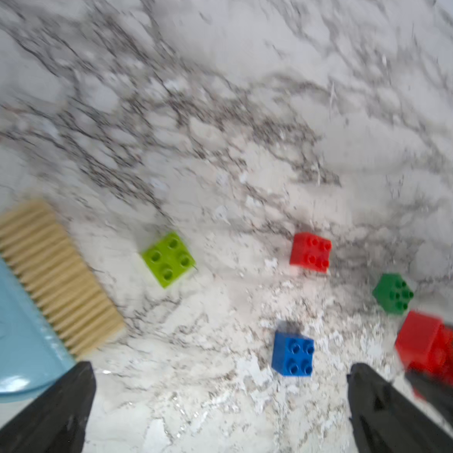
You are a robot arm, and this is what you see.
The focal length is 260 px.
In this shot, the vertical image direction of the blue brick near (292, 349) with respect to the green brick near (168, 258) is down.
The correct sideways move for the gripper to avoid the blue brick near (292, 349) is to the left.
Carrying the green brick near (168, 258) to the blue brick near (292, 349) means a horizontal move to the right in the frame.
